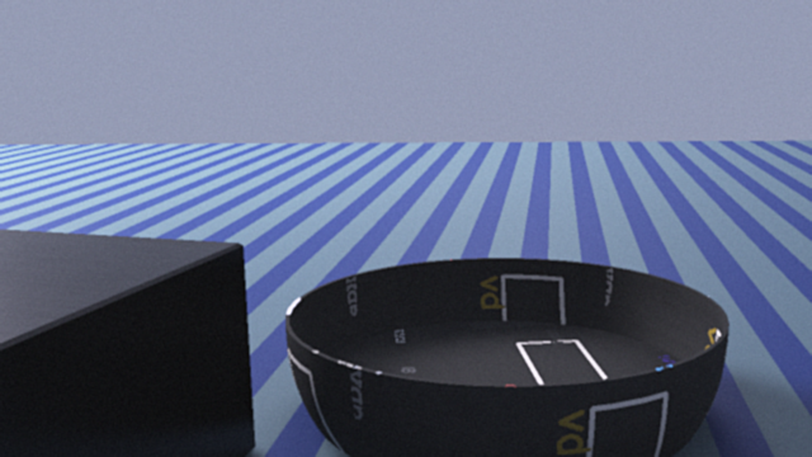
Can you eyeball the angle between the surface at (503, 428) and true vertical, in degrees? approximately 7°
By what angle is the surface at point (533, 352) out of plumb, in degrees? approximately 90°
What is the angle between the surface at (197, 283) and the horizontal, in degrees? approximately 90°
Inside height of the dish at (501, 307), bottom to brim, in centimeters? approximately 2.1 cm
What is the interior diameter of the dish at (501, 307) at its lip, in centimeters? approximately 11.7 cm
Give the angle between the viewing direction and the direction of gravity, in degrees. approximately 78°
